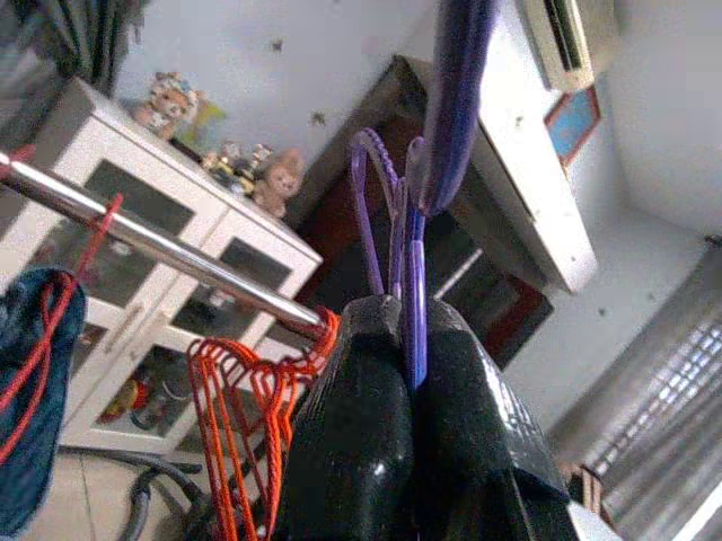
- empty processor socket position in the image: not in the image
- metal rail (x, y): (x=159, y=244)
